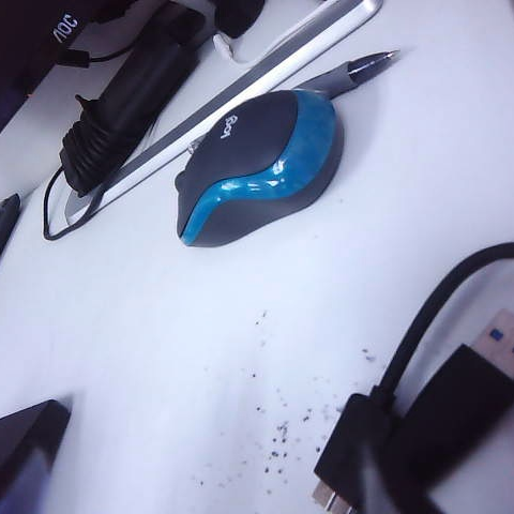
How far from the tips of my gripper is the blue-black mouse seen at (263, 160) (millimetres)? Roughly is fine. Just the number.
119
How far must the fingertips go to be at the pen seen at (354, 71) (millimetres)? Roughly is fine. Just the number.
172
